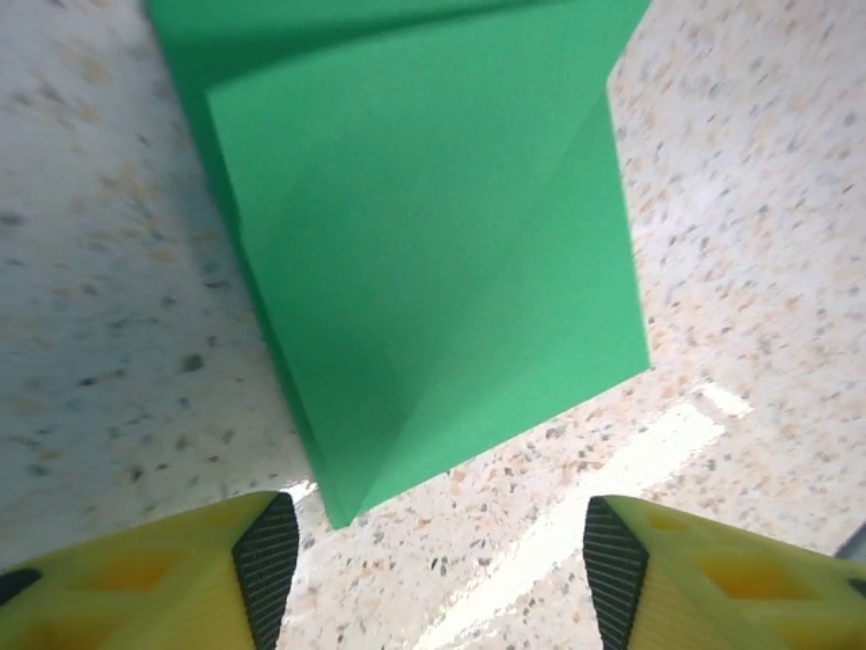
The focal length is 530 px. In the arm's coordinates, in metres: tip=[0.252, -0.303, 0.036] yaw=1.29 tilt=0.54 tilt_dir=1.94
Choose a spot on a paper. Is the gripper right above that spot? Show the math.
Paper: pixel (410, 156)
Spot straight below the gripper: (386, 459)
Gap right in the picture ≈ 0.004 m
Gap up in the picture ≈ 0.066 m
Picture right, in the arm's axes = (cos(yaw), sin(yaw)) = (cos(1.29), sin(1.29)) = (0.277, 0.961)
Picture up, in the arm's axes = (-sin(yaw), cos(yaw)) = (-0.961, 0.277)
Move = gap right × picture right + gap up × picture up = 0.004 × (0.277, 0.961) + 0.066 × (-0.961, 0.277) = (-0.062, 0.022) m
Goal = tip + move = (0.252, -0.303) + (-0.062, 0.022) = (0.190, -0.281) m
Distance to move = √((-0.062)² + 0.022²) = 0.066 m
Lined up (within 0.02 m)? 0.066 ≥ 0.02, so no
